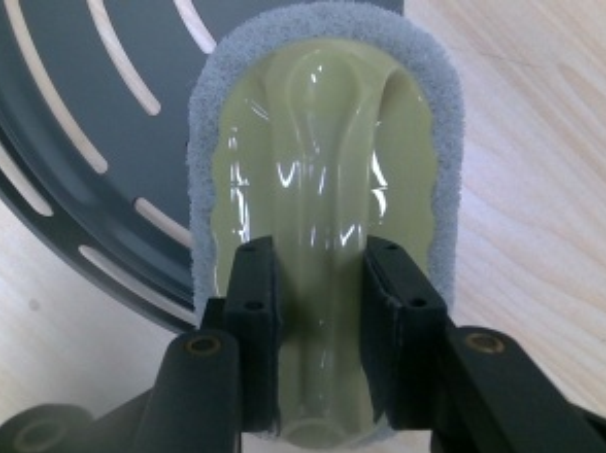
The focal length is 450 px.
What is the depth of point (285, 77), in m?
0.096
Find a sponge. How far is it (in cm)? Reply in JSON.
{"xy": [320, 427], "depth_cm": 10.4}
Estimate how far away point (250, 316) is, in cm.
7.6
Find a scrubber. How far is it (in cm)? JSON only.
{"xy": [326, 106], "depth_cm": 9.5}
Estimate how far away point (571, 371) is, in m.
0.238
